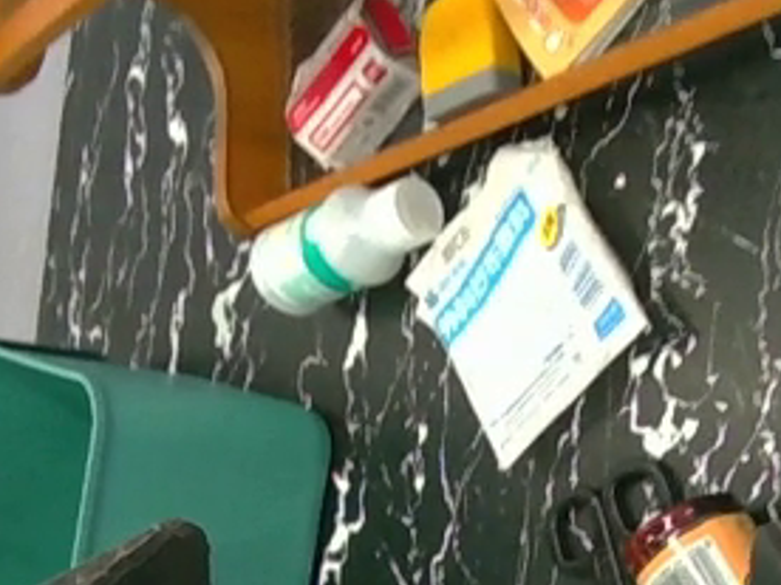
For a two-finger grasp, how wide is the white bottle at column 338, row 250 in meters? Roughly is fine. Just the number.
0.04

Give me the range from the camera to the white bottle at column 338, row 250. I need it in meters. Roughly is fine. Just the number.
0.49

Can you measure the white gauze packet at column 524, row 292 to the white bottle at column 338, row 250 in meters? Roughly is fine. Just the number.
0.10

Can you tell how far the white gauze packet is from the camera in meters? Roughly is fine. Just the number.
0.44

